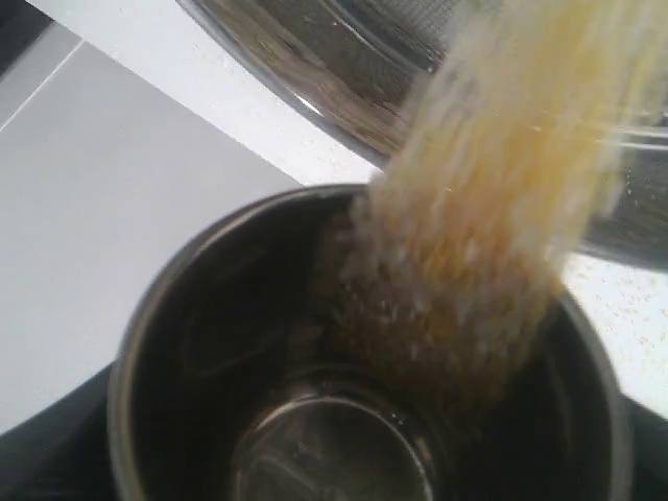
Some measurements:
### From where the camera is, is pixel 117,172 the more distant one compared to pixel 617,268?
Yes

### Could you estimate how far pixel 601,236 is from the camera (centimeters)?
Estimated at 15.0 cm.

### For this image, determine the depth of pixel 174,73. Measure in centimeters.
Pixel 174,73 sits about 40.9 cm away.

